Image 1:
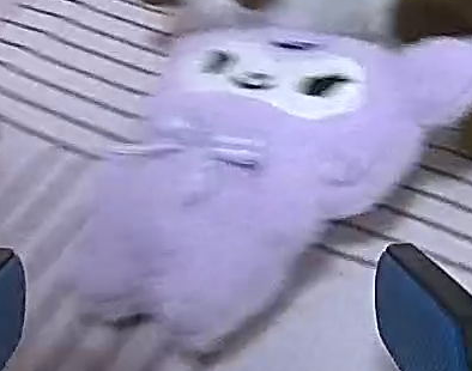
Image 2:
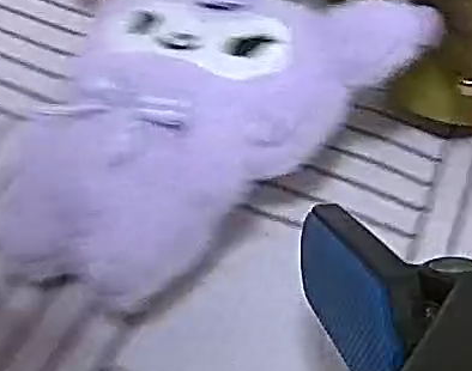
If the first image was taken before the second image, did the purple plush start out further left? No.
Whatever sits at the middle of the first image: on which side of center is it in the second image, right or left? Left.
